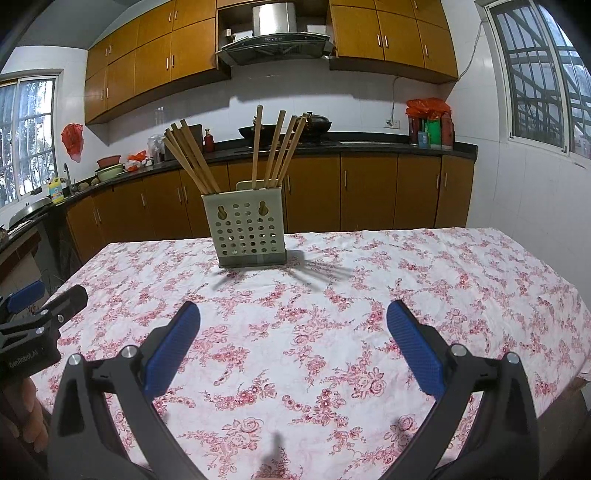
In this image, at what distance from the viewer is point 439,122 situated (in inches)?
59.72

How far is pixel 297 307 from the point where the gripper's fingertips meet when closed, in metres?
0.19

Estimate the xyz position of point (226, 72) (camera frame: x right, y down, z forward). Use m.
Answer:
(-0.588, -1.454, 1.505)

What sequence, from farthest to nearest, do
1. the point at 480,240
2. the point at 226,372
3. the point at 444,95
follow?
the point at 444,95, the point at 480,240, the point at 226,372

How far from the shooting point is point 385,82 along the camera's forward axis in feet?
5.29

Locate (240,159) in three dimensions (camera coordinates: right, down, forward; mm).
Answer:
(-365, -550, 1442)

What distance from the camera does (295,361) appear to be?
0.754 feet

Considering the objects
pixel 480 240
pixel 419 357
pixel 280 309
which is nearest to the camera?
pixel 419 357

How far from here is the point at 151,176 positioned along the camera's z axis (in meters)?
1.47

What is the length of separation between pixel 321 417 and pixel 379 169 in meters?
1.55

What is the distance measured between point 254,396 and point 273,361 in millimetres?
50

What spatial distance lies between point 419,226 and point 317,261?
5.037 ft

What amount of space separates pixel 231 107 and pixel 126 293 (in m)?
1.96

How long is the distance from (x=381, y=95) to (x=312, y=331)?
85.48 inches

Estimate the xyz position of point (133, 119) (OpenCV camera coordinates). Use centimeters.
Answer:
(-176.6, -133.2, 175.3)

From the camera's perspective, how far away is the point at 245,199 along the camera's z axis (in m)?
0.36

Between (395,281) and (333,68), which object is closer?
(395,281)

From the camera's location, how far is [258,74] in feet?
5.34

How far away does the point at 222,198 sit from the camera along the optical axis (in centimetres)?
35.2

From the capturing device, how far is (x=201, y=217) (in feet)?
5.31

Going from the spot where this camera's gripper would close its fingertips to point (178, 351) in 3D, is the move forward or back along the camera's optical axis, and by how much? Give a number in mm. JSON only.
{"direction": "back", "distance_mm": 46}

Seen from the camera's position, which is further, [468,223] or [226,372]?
[468,223]

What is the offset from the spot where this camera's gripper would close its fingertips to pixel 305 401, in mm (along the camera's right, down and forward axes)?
(10, 122, 54)

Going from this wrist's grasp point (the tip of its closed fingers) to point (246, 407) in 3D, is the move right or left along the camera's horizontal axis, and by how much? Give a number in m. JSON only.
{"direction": "left", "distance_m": 0.049}

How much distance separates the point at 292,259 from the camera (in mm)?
434

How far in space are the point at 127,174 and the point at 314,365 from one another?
2149 mm

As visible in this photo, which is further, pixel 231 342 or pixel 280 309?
pixel 280 309
